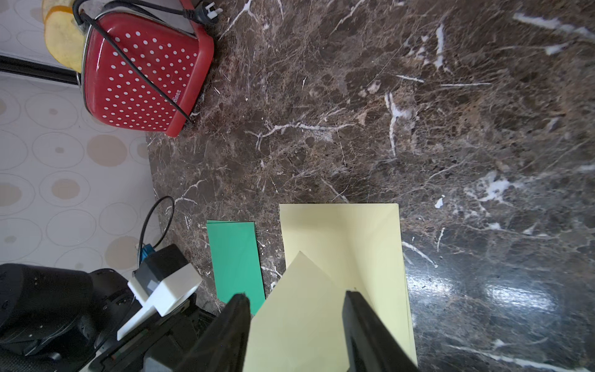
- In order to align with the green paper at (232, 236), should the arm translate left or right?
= left
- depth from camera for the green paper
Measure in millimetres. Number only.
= 474
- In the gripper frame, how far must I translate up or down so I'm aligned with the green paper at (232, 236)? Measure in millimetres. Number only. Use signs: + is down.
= 222
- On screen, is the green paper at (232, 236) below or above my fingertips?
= above
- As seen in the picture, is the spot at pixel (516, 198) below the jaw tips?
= no
